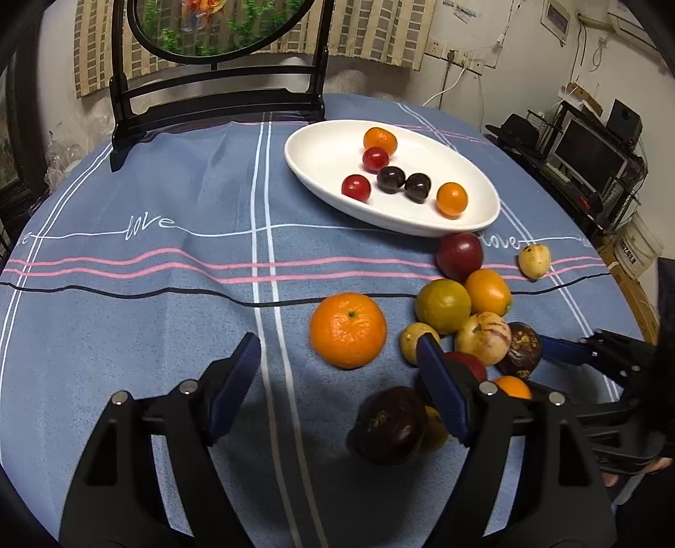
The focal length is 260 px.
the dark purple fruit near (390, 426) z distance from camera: 9.8 centimetres
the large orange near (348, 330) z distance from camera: 13.3 centimetres
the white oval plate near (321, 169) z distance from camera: 27.6 centimetres
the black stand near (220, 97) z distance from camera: 32.0 centimetres
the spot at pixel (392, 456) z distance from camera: 9.3 centimetres
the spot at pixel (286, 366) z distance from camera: 14.0 centimetres
